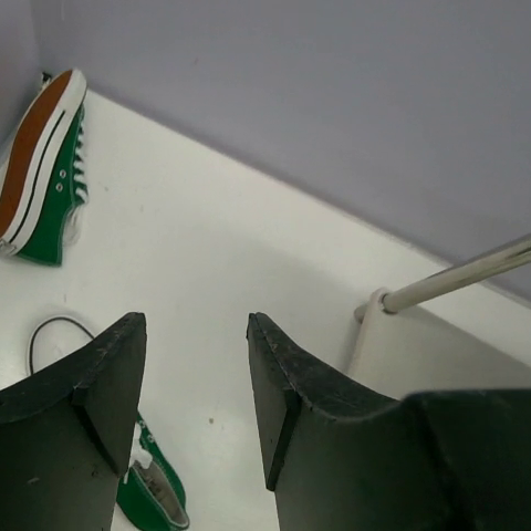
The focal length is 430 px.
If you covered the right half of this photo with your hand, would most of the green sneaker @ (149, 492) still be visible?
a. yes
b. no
a.
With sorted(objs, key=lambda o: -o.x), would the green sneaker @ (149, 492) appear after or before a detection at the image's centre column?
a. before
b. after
b.
